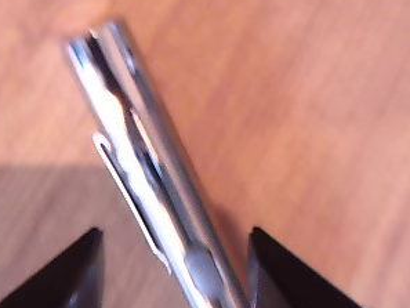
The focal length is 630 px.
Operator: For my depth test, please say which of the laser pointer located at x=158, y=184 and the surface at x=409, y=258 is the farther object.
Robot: The surface at x=409, y=258
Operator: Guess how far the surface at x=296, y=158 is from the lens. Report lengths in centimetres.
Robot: 17.4 centimetres
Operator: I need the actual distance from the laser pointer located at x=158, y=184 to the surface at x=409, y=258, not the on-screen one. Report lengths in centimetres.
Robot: 8.5 centimetres
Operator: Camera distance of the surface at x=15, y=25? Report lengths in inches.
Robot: 5.8 inches
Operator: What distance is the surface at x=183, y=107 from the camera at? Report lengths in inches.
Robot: 6.4 inches
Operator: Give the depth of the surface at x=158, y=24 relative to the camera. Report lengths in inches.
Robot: 6.1 inches
